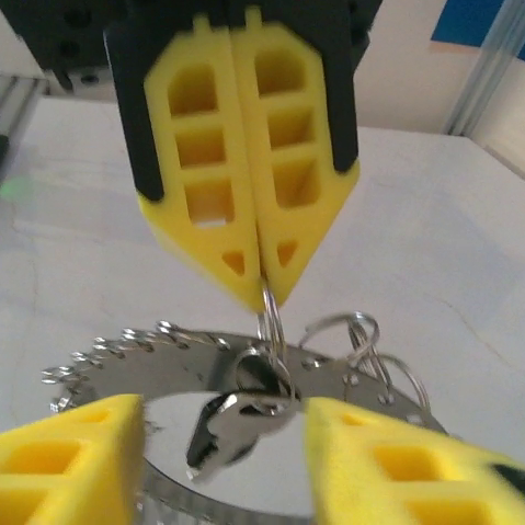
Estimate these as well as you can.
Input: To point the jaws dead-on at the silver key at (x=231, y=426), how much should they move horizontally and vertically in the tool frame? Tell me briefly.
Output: Shift 0.2 cm right and 2.0 cm down.
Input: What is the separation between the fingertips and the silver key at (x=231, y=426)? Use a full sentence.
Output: From the fingertips, the distance to the silver key at (x=231, y=426) comes to 2.6 cm.
